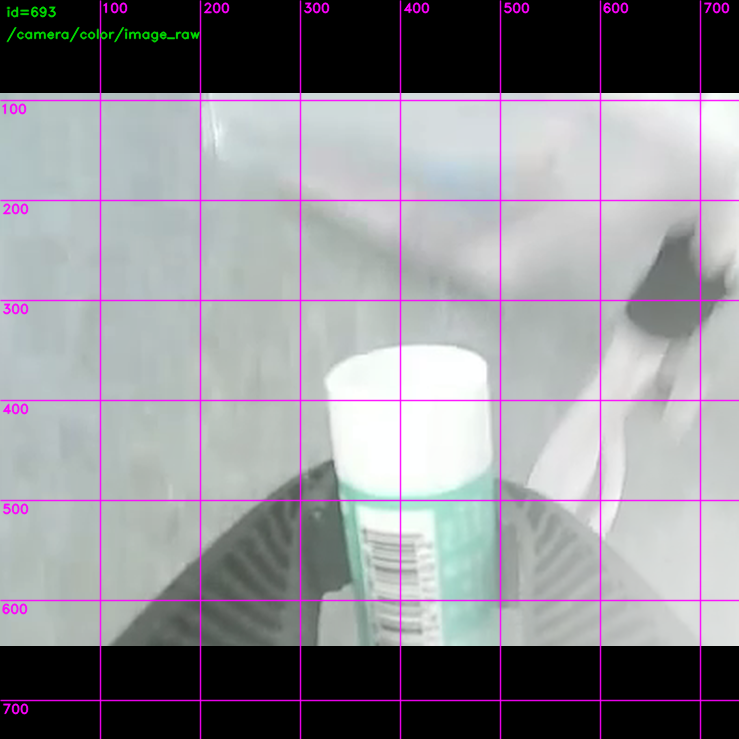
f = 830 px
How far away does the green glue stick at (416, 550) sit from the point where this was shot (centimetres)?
about 11.7 cm
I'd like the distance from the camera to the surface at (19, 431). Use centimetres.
about 29.6 cm
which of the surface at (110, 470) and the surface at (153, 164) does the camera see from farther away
the surface at (153, 164)
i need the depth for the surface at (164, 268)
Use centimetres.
about 32.7 cm
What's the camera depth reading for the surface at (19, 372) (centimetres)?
about 30.7 cm
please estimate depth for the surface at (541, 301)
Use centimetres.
about 31.9 cm
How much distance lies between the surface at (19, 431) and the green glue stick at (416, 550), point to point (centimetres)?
about 21.7 cm
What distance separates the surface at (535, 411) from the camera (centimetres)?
about 29.4 cm
